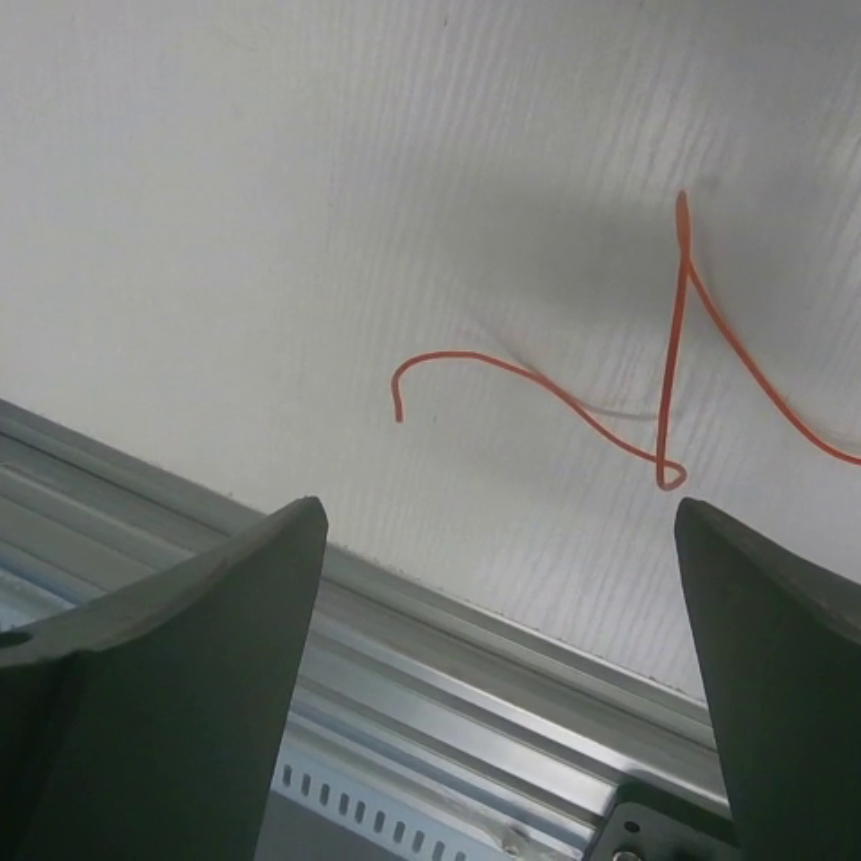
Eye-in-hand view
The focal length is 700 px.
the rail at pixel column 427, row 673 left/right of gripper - left
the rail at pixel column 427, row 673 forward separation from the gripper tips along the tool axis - 28 millimetres
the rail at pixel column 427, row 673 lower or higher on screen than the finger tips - lower
